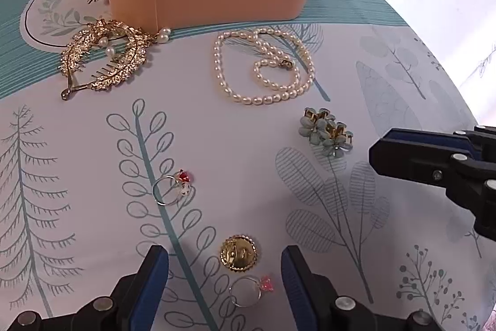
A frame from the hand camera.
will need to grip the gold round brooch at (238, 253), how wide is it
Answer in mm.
21 mm
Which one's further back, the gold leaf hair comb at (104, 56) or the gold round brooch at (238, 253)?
the gold leaf hair comb
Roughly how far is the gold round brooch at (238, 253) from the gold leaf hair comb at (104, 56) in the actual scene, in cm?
16.6 cm
